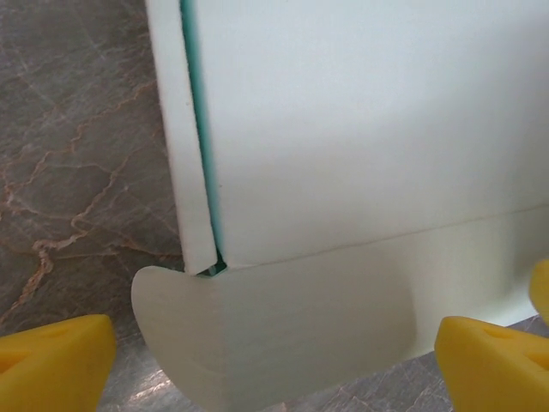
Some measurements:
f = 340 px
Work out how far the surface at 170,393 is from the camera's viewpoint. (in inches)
4.5in.
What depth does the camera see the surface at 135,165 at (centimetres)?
10.6cm.
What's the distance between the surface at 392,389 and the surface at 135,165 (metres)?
0.140m.
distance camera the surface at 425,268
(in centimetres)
10.1cm.
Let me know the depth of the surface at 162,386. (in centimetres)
11.3cm.
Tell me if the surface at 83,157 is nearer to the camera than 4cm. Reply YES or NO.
NO.
